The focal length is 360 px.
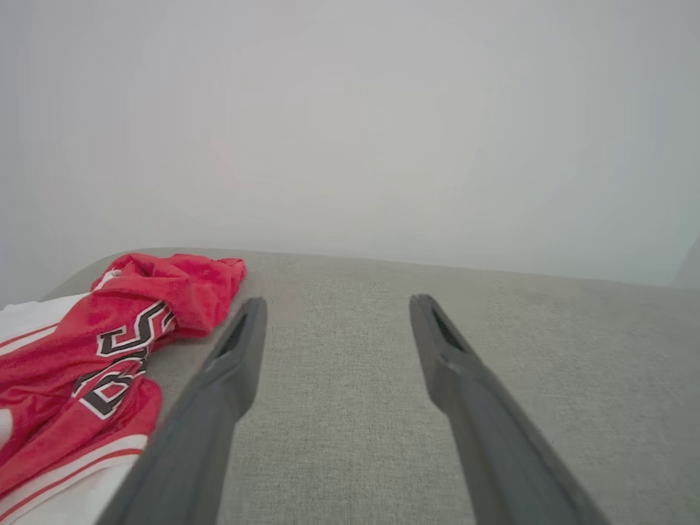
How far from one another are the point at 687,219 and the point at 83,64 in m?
1.091

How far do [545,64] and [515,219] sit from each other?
0.250 metres

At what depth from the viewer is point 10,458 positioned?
18.4 cm

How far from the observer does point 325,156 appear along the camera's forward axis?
0.599 metres

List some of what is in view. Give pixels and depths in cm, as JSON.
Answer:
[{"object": "garment", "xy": [65, 380], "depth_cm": 21.4}]

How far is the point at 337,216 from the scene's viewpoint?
642 millimetres

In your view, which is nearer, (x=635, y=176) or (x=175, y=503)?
(x=175, y=503)

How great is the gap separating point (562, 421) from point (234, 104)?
584 mm

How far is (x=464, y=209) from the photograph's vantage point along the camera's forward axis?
2.130 feet

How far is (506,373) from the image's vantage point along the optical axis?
0.301 metres

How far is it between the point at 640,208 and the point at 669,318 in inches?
13.24

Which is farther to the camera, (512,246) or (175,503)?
(512,246)

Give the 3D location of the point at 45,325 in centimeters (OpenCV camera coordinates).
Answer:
(-22.9, 4.7, 25.3)

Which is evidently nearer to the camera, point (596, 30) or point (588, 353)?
point (588, 353)

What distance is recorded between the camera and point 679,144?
62.2cm

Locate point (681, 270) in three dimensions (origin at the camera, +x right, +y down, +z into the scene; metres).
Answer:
(0.751, 0.018, 0.796)

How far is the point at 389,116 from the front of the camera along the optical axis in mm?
579

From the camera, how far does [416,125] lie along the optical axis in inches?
23.10
